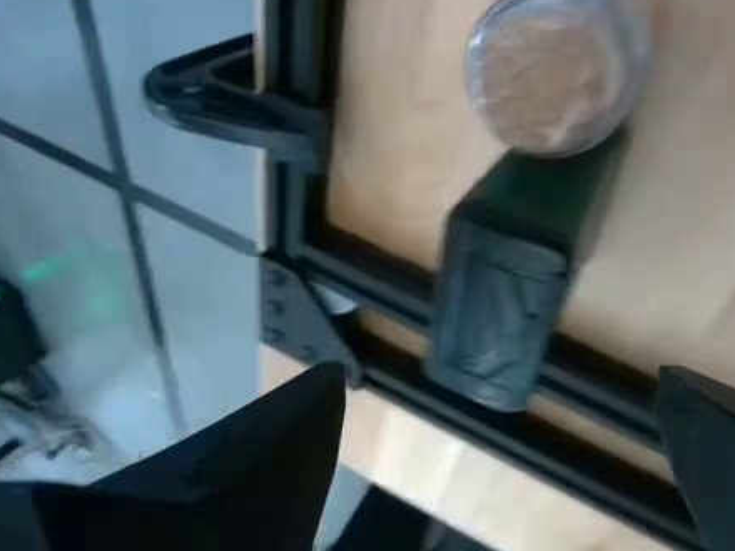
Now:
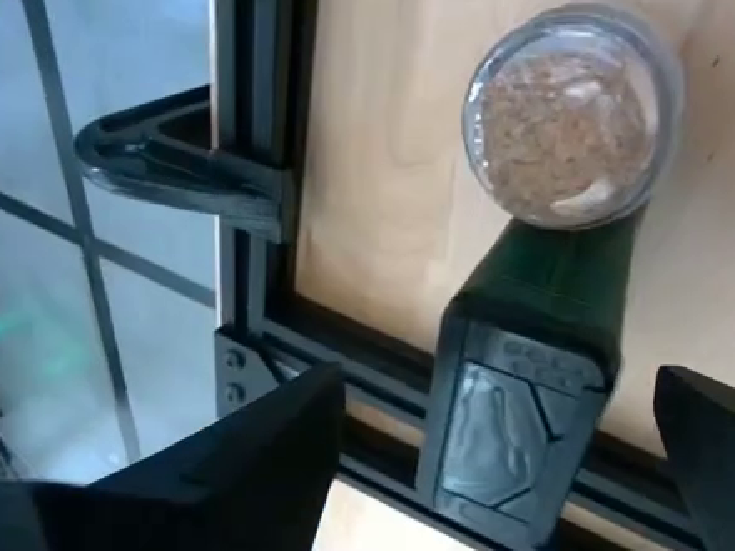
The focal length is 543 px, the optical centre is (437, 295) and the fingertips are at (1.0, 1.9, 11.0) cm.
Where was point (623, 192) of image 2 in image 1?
[595, 125]
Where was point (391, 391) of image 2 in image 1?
[410, 307]
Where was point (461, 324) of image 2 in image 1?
[461, 225]
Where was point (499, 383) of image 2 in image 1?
[487, 272]
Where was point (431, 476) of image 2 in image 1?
[437, 353]
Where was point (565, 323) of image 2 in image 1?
[539, 225]
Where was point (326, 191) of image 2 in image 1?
[355, 131]
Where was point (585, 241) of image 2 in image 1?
[565, 166]
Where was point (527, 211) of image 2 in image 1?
[516, 140]
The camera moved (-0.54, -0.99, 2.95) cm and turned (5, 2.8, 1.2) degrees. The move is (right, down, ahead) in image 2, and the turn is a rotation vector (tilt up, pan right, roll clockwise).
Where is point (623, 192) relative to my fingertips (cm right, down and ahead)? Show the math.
Match in image 1: (595, 125)
Lens distortion: small
Without the rotation = (595, 125) rotated by (-5, -2.8, -1.2) degrees = (560, 175)
Parallax in x = 560 - 623 = -63 px
Pixels from centre = 560 - 437 = 123 px
Depth = (focal length * move right - pixels from centre * move ahead) / parallax = (543 * (-0.54) - 123 * 2.95) / (-63) = (-293.22 - 362.85) / (-63) = -656.07 / (-63) = 10.4 cm
Right of the camera = (x - centre x) * depth / focal length = (623 - 437) * 10.4 / 543 = 3.6 cm
Down from the camera = (y - centre y) * depth / focal length = (192 - 295) * 10.4 / 543 = -2.0 cm
From the fingertips = (right, down, depth) - fingertips = (3.6, -2.0, 10.4) - (1.0, 1.9, 11.0) = (2.6, -3.9, -0.6) cm
Between the fingers? no
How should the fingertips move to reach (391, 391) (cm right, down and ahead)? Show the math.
Match in image 1: (410, 307)
Lens distortion: small
Without the rotation = (410, 307) rotated by (-5, -2.8, -1.2) degrees = (384, 356)
Parallax in y = 356 - 391 = -35 px
Pixels from centre = 356 - 295 = 61 px
Depth = (focal length * move down - pixels from centre * move ahead) / parallax = (543 * (-0.99) - 61 * 2.95) / (-35) = (-537.57 - 179.95) / (-35) = -717.52 / (-35) = 20.5 cm
Right of the camera = (x - centre x) * depth / focal length = (391 - 437) * 20.5 / 543 = -1.7 cm
Down from the camera = (y - centre y) * depth / focal length = (391 - 295) * 20.5 / 543 = 3.6 cm
From the fingertips = (right, down, depth) - fingertips = (-1.7, 3.6, 20.5) - (1.0, 1.9, 11.0) = (-2.7, 1.7, 9.5) cm
Between the fingers? no
